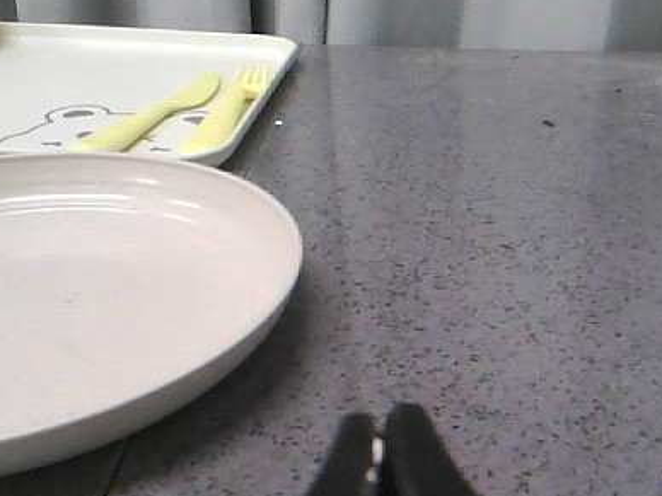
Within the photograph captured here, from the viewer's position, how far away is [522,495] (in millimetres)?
223

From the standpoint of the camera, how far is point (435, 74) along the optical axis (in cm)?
60.4

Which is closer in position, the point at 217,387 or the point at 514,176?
the point at 217,387

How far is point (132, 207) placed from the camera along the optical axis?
14.30 inches

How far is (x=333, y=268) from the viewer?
0.34 m

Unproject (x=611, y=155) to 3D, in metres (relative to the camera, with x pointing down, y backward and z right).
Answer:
(-0.051, -0.455, 0.154)

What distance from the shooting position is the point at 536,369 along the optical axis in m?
0.28

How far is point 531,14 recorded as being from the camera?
686mm

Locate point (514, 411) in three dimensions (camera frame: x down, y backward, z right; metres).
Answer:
(0.050, -0.255, 0.056)

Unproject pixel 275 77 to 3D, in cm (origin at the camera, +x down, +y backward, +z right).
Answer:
(-10.7, -53.0, -3.5)

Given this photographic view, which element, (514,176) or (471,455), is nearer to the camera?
(471,455)

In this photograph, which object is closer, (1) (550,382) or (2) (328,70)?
(1) (550,382)

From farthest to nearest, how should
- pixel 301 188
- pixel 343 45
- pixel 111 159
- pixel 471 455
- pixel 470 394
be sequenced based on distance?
1. pixel 343 45
2. pixel 301 188
3. pixel 111 159
4. pixel 470 394
5. pixel 471 455

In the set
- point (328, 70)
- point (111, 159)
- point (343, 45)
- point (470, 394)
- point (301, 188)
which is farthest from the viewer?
point (343, 45)

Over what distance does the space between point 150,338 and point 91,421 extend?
74 millimetres

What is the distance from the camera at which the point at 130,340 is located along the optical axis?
0.29 metres

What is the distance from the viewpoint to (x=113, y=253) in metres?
0.34

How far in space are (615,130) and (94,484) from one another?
1.233ft

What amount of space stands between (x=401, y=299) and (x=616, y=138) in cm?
23.2

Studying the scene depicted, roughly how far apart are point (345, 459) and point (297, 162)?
1.167 ft

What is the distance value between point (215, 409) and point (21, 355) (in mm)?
70

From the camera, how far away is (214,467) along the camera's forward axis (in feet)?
0.77

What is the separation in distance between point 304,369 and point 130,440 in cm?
6.0
